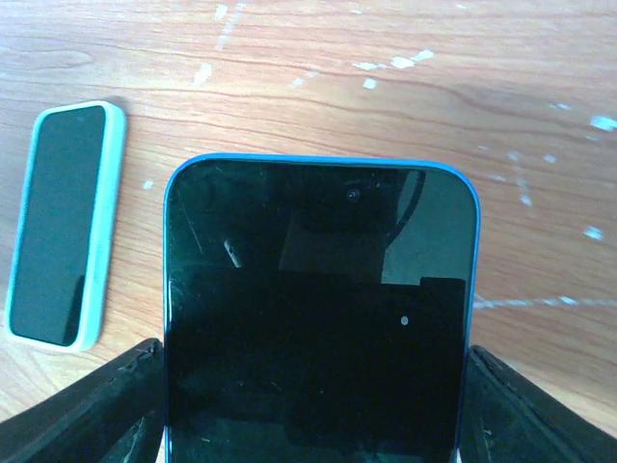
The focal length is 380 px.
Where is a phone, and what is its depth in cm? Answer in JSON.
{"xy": [73, 171], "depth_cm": 23.1}
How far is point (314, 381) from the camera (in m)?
0.087
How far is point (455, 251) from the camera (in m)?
0.084
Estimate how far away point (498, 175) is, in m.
0.147
